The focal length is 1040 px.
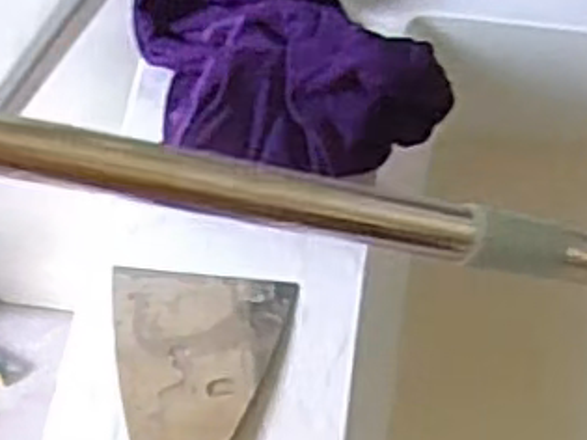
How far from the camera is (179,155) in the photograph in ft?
1.265

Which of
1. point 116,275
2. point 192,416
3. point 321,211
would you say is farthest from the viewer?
point 116,275

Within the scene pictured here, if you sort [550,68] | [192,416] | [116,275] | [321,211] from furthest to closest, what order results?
[550,68]
[116,275]
[192,416]
[321,211]

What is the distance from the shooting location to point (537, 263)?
0.427m

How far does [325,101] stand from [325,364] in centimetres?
13.5

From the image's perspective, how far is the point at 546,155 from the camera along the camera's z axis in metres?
0.687

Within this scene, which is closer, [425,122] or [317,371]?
[317,371]

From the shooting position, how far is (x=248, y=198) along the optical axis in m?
0.392

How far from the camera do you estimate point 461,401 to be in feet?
2.404

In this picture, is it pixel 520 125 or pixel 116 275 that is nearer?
pixel 116 275

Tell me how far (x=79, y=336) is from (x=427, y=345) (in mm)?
286

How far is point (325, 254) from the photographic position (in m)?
0.559

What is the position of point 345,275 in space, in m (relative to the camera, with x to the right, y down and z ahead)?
(0.028, 0.029, 0.554)

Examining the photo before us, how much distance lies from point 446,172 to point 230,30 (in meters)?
0.187

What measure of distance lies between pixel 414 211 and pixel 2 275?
3.686 feet

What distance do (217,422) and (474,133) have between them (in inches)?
10.77

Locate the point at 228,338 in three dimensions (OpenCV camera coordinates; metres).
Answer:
(-0.034, 0.061, 0.534)

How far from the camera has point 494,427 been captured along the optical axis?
72.9cm

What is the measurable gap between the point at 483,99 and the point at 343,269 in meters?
0.173

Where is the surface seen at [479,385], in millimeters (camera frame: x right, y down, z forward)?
(131, 116, 731)

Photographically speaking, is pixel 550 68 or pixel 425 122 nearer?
pixel 425 122

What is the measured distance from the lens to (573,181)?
70.2cm

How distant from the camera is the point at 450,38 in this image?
2.102 ft
